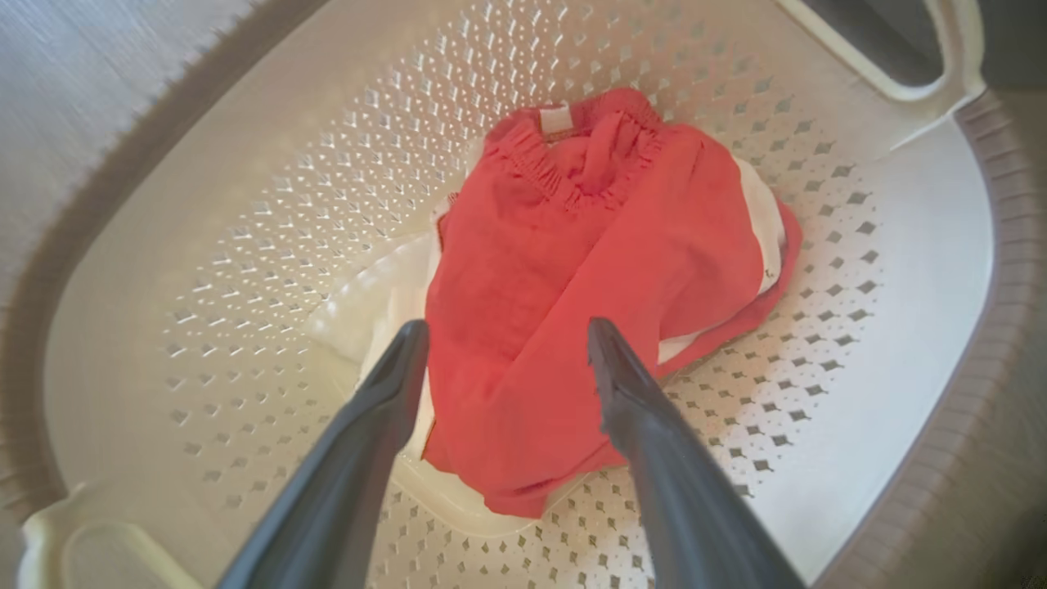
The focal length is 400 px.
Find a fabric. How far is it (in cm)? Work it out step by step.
Position in the image: (598, 223)
Opposite edges: (435, 422), (711, 139)
Span in pixels = √((711 - 435)² + (422 - 139)²) = 395 px
Physical span ≈ 18.0 cm
Distance from the camera = focal length · physical span / span in pixels = 400 · 18.0 / 395 = 18.2 cm
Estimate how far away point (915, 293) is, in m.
0.141
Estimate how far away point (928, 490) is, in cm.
11.2
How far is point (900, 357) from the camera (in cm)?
13.8
